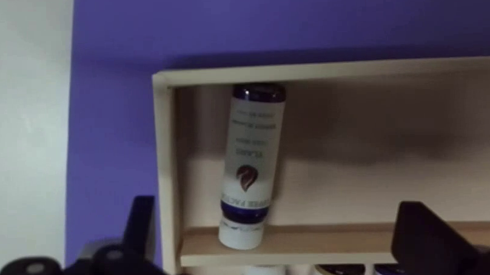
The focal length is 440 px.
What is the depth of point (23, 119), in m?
0.23
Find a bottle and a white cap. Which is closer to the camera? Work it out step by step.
Bottle: at (257, 97), depth ≈ 19.1 cm
White cap: at (238, 236), depth ≈ 21.2 cm
Depths: 19.1 < 21.2
Closer to the camera: bottle
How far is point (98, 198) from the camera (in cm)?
23.7
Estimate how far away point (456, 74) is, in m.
0.21
